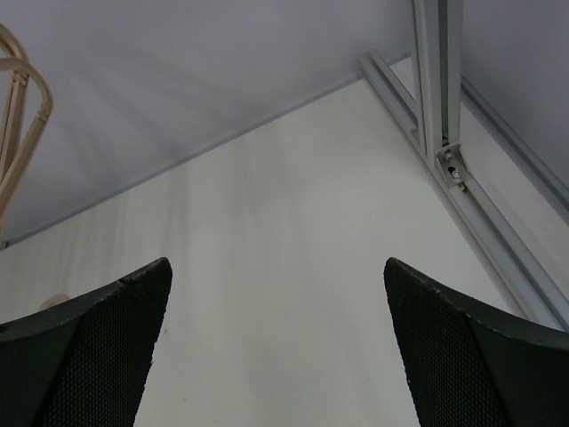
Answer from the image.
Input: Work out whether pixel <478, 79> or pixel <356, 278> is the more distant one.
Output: Pixel <478, 79>.
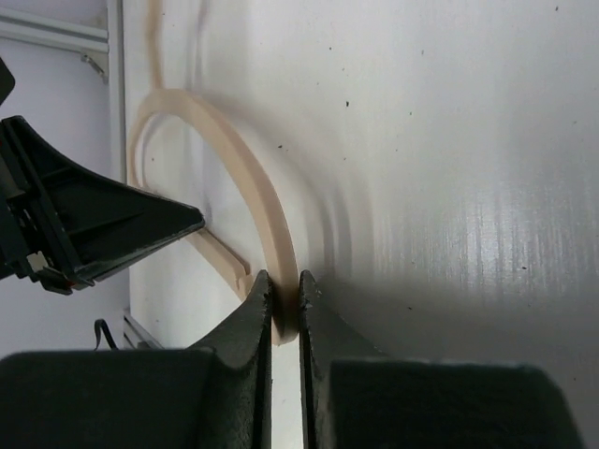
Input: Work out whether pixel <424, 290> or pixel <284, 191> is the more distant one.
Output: Pixel <284, 191>.
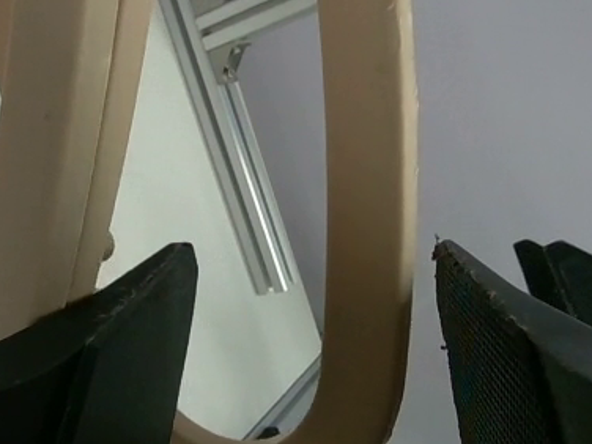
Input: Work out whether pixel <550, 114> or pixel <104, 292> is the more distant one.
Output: Pixel <550, 114>.
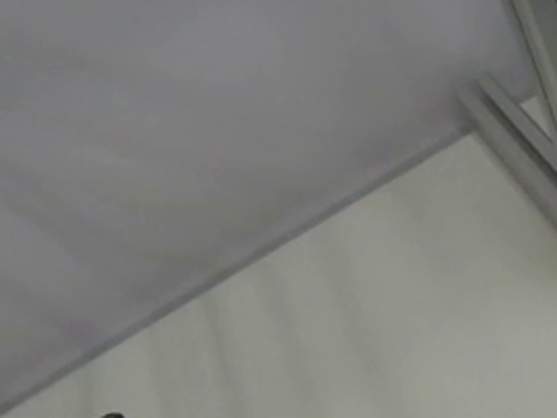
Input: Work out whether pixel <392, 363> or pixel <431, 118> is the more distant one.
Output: Pixel <431, 118>.
